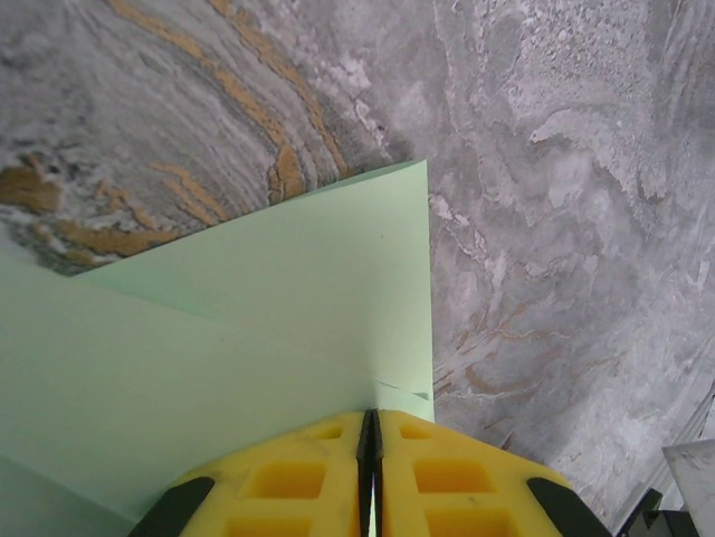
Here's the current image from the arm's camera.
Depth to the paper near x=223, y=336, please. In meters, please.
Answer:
approx. 0.064 meters
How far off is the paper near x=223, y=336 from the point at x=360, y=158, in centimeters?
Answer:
approx. 3.5 centimeters
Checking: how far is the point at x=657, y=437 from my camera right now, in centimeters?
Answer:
approx. 35.5 centimeters
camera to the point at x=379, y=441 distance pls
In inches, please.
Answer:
approx. 3.0 inches
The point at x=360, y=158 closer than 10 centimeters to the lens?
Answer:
yes
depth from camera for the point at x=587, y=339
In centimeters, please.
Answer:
approx. 17.2 centimeters
